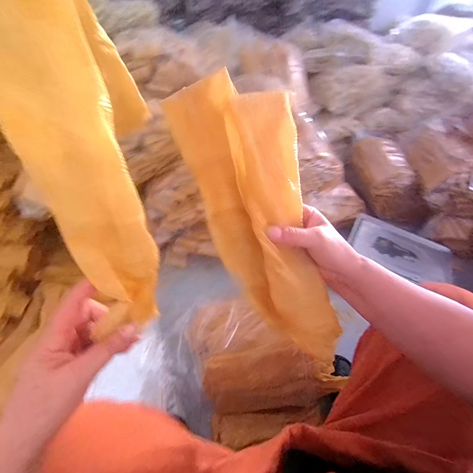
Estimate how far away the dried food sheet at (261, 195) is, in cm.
27.5
